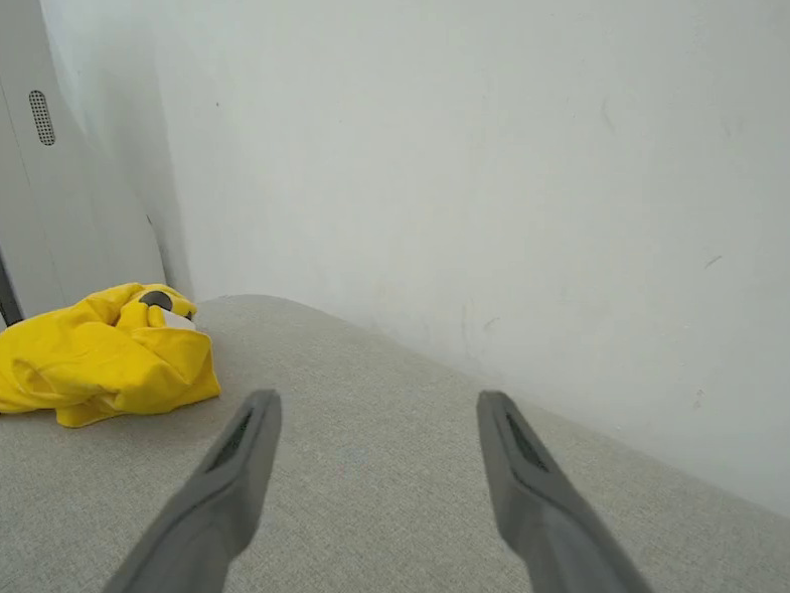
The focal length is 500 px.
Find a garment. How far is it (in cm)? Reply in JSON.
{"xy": [100, 359], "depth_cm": 32.0}
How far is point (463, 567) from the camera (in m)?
0.259
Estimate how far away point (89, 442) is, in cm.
33.9
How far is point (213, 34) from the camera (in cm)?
78.5
